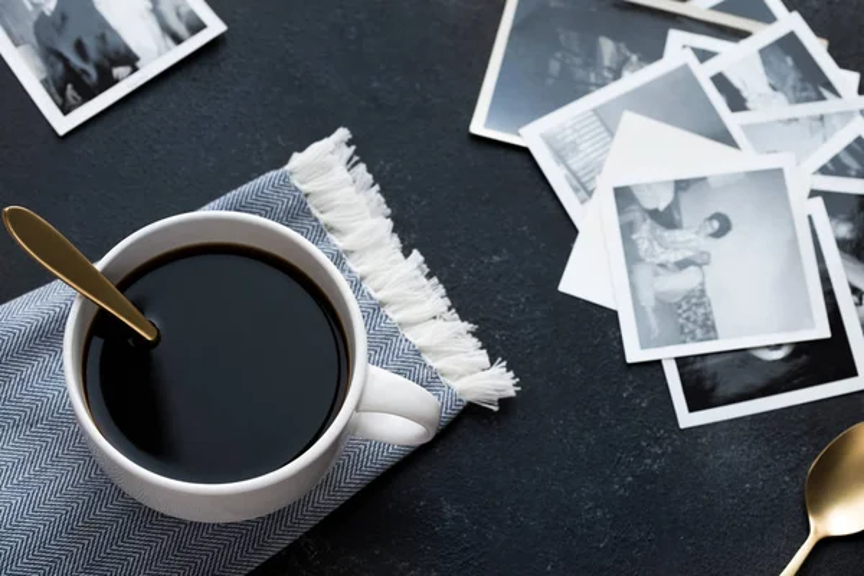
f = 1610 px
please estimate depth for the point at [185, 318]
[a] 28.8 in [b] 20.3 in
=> b
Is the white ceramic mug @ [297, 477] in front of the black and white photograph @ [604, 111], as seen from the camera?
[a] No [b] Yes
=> b
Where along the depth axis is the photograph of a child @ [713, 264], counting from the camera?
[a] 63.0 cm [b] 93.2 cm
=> a
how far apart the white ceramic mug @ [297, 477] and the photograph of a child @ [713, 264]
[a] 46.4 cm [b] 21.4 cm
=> b
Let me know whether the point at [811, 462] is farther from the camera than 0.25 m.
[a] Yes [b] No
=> a
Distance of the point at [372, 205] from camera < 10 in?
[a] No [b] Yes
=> a
